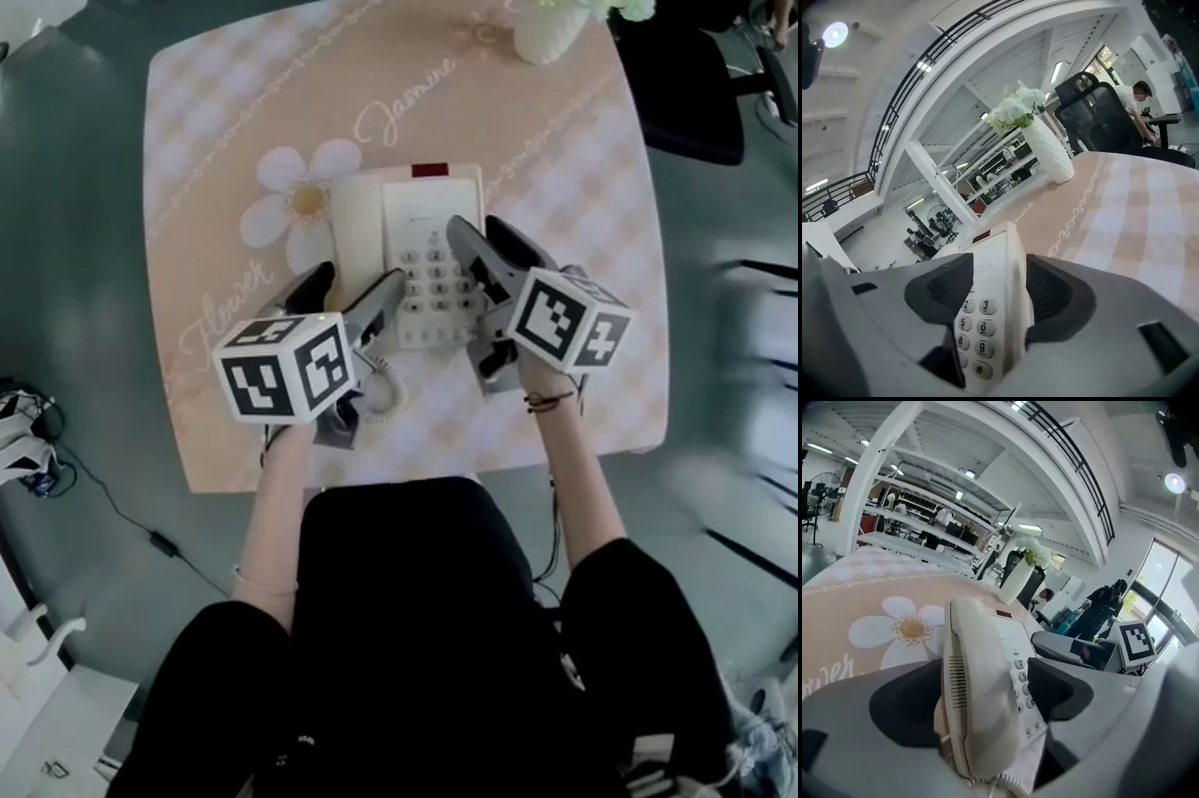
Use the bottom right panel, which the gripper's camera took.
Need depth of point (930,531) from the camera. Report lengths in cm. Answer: About 128.4 cm.
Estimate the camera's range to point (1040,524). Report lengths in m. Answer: About 3.537 m.
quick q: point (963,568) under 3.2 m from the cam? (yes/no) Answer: Yes.
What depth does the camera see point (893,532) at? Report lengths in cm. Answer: About 164.1 cm.
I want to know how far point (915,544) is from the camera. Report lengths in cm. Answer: About 162.9 cm.
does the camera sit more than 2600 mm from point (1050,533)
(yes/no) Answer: Yes.
